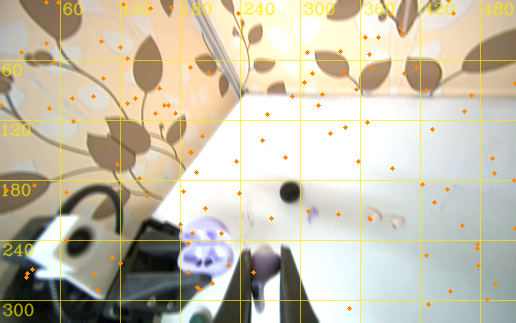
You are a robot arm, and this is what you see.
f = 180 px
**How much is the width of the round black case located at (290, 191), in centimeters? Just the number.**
4.9

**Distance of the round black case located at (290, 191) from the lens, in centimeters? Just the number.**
42.3

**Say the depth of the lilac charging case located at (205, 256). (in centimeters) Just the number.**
16.5

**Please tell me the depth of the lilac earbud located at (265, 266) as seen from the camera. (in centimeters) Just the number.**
8.8

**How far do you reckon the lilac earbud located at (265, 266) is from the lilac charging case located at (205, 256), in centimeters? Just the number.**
10.0

